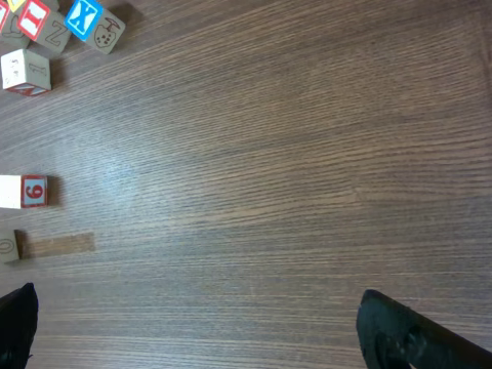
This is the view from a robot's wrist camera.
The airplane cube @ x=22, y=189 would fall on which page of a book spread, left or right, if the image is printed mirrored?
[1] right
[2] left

[1]

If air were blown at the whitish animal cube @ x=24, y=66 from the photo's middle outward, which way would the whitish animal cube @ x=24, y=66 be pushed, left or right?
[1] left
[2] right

[1]

